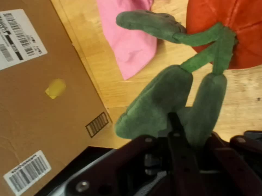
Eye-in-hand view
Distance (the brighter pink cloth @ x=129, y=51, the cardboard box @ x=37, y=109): 0.229 m
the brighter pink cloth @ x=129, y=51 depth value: 0.387 m
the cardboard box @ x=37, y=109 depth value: 0.434 m
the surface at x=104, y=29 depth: 0.413 m
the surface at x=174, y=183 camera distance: 0.080 m
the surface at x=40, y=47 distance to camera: 0.458 m
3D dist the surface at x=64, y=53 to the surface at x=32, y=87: 0.120 m
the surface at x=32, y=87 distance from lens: 0.433 m
